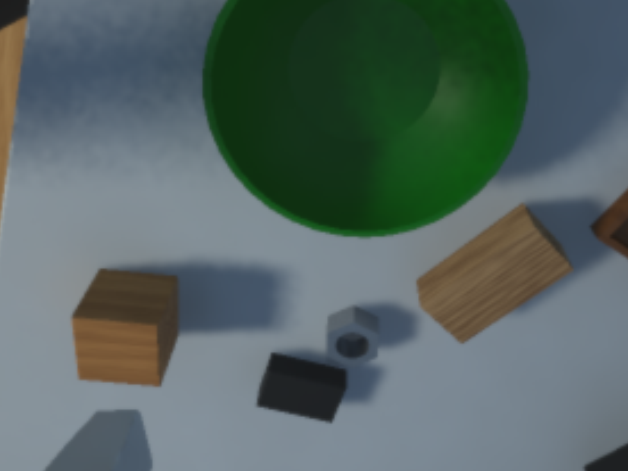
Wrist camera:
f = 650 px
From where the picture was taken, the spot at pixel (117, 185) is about 0.296 meters away.
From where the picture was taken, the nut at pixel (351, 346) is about 0.333 meters away.
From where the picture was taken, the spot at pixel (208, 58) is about 0.224 meters away.
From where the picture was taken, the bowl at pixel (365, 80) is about 0.258 meters away.
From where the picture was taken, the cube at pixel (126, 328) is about 0.291 meters away.
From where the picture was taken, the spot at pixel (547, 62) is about 0.254 meters away.
